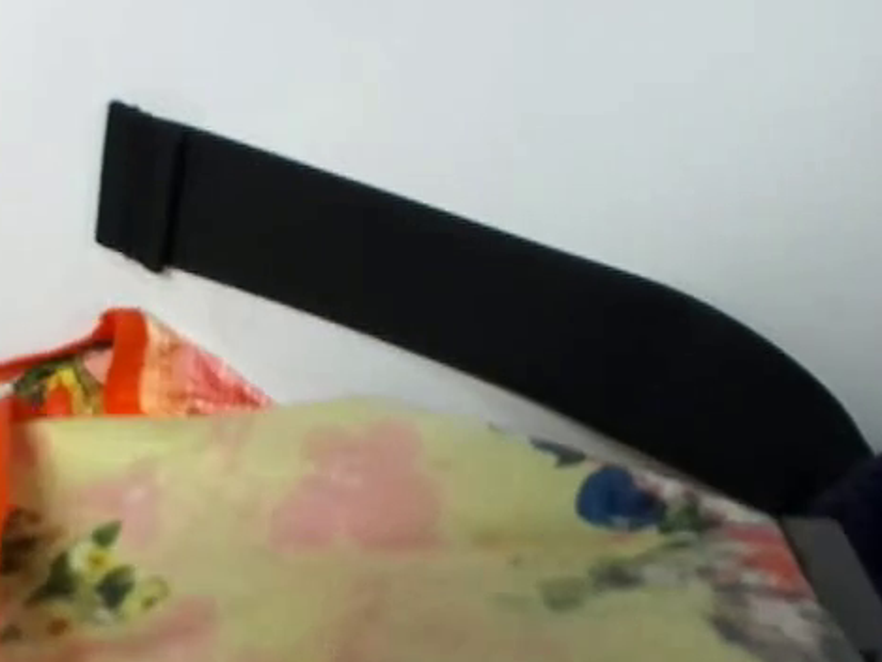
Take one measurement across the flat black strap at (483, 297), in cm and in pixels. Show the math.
Real size ≈ 3.8 cm
Edges: (455, 370), (508, 233)
Size in the image = sqrt((508 - 455)^2 + (370 - 233)^2) = 147 px
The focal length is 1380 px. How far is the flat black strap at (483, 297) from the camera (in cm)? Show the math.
Distance from the camera = focal length * real size / size in the image = 1380 * 3.8 / 147 = 35.7 cm
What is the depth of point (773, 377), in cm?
32.6
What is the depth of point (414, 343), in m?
0.34
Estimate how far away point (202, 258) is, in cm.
34.9
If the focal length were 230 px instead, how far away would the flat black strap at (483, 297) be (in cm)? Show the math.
Distance from the camera = focal length * real size / size in the image = 230 * 3.8 / 147 = 5.9 cm
